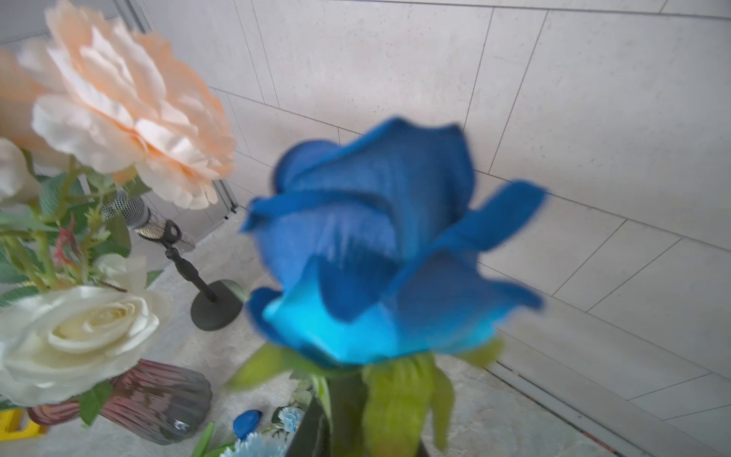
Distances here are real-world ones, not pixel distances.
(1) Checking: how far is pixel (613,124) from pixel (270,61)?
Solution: The distance is about 40.1 centimetres.
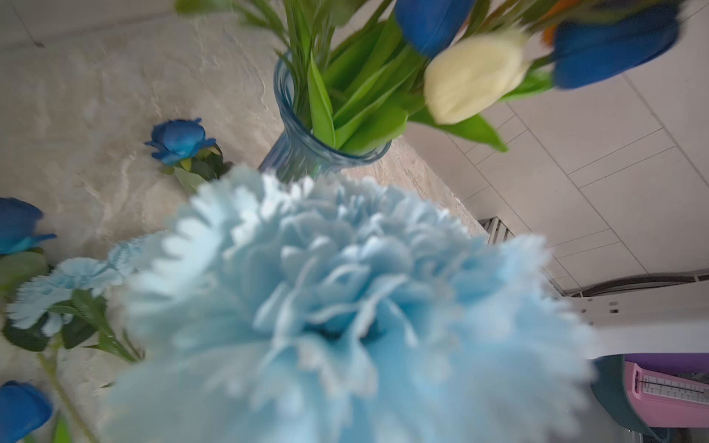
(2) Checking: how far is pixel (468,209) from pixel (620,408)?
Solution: The distance is about 48.9 centimetres.
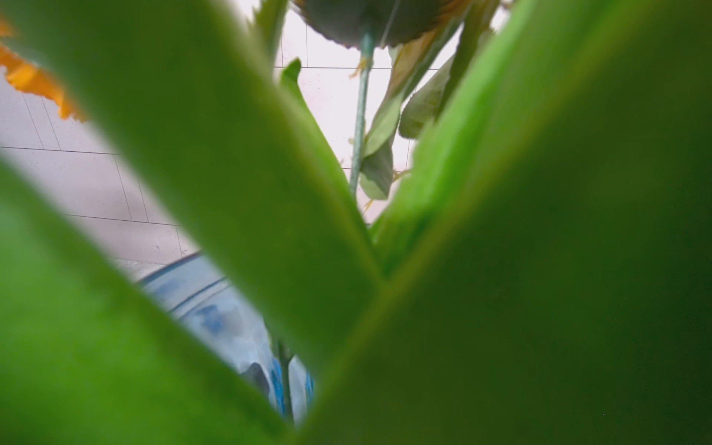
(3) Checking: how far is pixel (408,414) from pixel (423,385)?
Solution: The distance is about 0.8 centimetres.
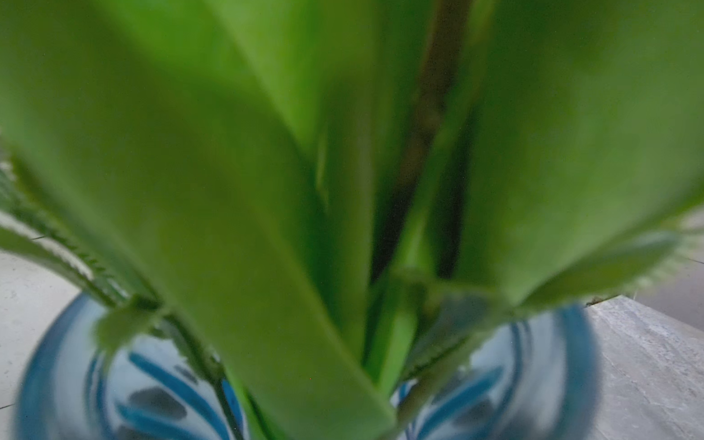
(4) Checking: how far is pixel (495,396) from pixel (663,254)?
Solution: The distance is about 5.6 centimetres.
